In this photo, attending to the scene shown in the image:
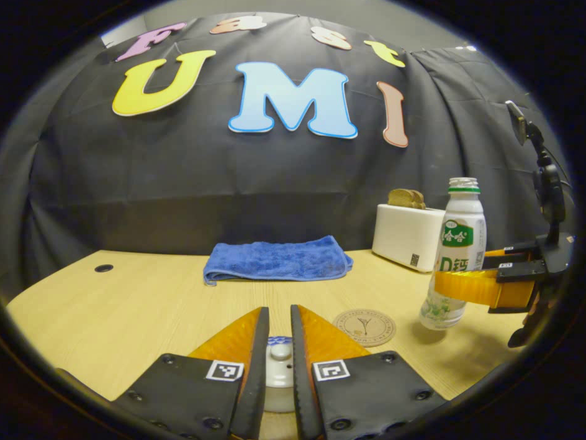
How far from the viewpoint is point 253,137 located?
515mm

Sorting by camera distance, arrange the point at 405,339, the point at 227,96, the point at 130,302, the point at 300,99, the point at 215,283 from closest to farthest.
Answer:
the point at 405,339 < the point at 130,302 < the point at 215,283 < the point at 227,96 < the point at 300,99

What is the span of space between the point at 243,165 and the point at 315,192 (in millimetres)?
224

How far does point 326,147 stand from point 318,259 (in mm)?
372

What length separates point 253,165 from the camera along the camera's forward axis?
52.4 centimetres

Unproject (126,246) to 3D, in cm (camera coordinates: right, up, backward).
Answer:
(-53.5, -9.3, -47.3)

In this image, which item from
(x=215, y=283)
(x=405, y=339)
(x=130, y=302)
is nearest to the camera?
(x=405, y=339)

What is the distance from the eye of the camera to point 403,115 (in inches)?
24.50

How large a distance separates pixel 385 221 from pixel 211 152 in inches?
21.31

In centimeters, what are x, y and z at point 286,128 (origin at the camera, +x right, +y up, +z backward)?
(-1.5, 30.8, -53.3)

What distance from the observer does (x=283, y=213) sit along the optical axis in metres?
0.57

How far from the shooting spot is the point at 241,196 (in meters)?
0.53

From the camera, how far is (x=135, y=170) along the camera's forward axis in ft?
1.41

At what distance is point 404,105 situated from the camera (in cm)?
61.9

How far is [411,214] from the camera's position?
0.44m

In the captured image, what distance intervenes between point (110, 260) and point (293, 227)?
59.6 cm

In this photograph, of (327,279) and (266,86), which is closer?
(327,279)

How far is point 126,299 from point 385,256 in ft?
2.18

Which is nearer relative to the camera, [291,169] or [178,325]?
[178,325]

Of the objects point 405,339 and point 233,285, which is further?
point 233,285

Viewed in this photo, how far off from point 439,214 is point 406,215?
0.09 m

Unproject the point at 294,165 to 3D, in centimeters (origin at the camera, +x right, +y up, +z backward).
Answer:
(0.6, 17.9, -55.0)

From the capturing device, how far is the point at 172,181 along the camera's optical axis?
47.2cm
